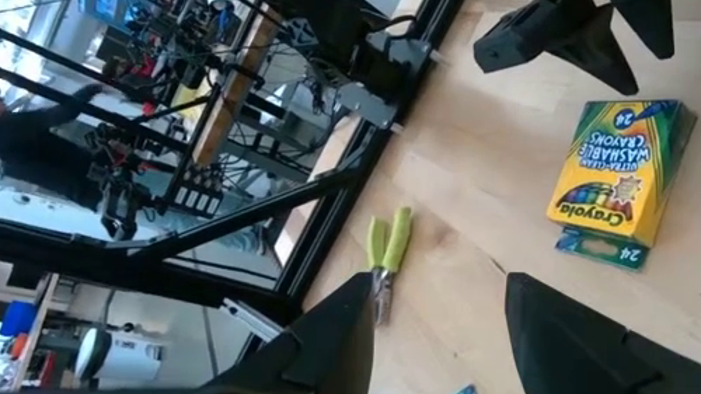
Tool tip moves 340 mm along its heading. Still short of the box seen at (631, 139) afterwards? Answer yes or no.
No.
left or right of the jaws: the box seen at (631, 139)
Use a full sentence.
To grasp the box seen at (631, 139), the jaws have to slide right.
